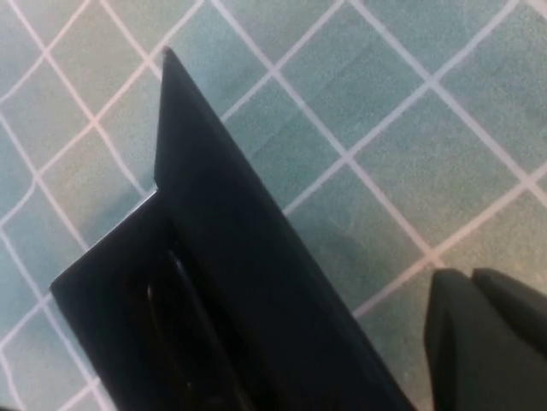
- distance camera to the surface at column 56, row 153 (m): 0.289
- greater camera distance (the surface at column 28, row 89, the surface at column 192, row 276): surface at column 28, row 89
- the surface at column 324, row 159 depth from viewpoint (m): 0.227
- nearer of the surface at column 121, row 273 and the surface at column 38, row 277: surface at column 121, row 273
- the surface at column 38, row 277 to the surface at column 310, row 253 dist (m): 0.159
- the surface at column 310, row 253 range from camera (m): 0.227
